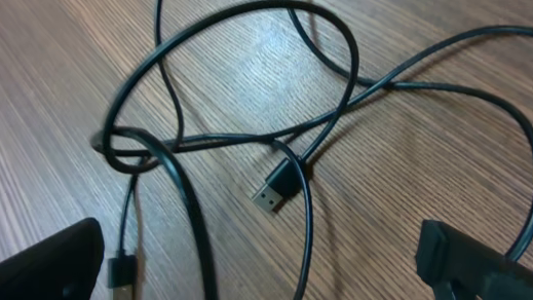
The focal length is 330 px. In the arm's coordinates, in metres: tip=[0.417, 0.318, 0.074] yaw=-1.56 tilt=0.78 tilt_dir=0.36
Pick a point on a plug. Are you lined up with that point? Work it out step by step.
Plug: at (281, 186)
Going straight down, the gripper lands at: (318, 228)
Gap right in the image: about -0.017 m
Gap up in the image: about 0.020 m
Image right, in the arm's axes = (cos(yaw), sin(yaw)) = (cos(-1.56), sin(-1.56)) = (0.011, -1.000)
Image up, in the arm's axes = (-sin(yaw), cos(yaw)) = (1.000, 0.011)
Move = gap right * image right + gap up * image up = -0.017 * (0.011, -1.000) + 0.020 * (1.000, 0.011) = (0.020, 0.017) m
Target = tip + move = (0.417, 0.318) + (0.020, 0.017) = (0.437, 0.335) m
Length of the move = sqrt(0.020^2 + 0.017^2) = 0.026 m
Lined up (within 0.02 m)? 0.026 >= 0.02, so no
